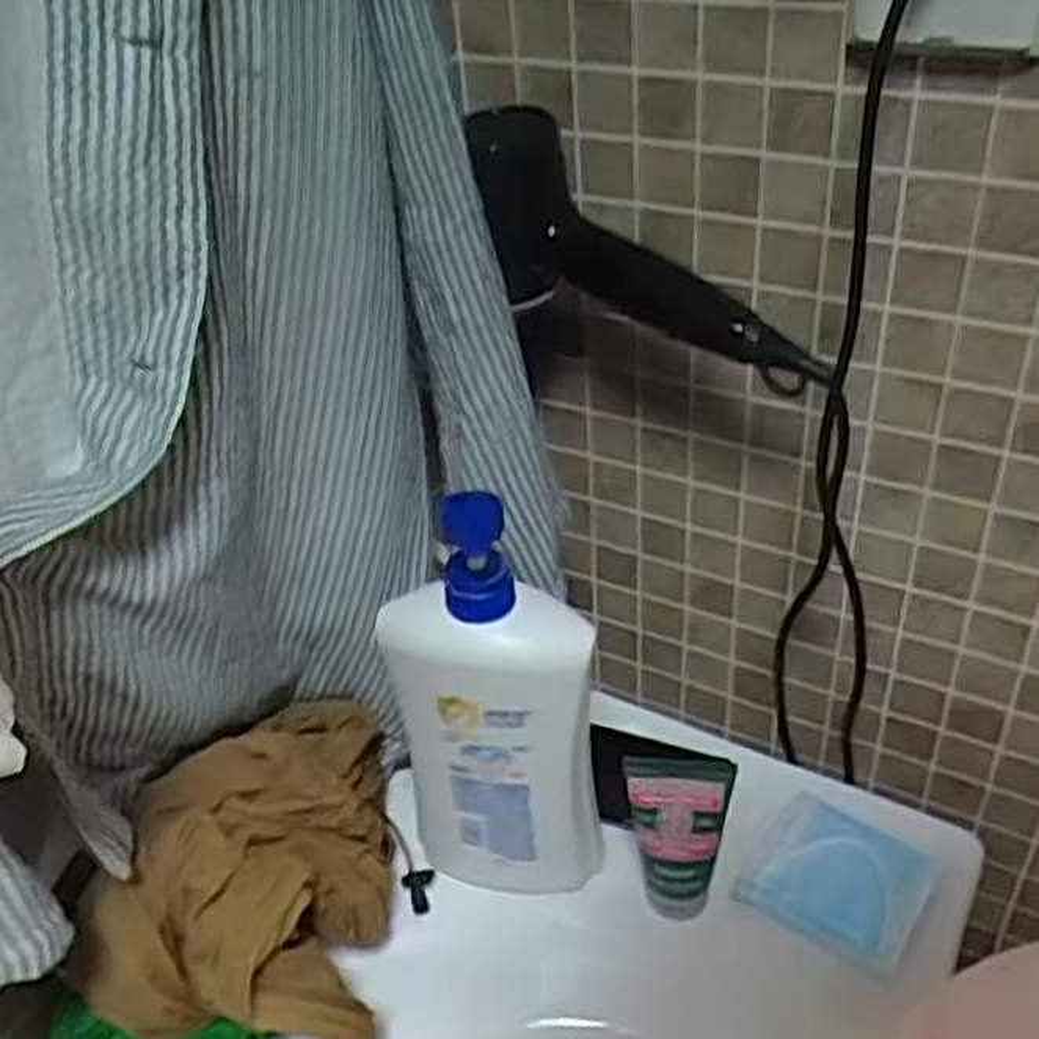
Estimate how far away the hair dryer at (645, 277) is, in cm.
65.2
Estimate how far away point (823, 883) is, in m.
0.64
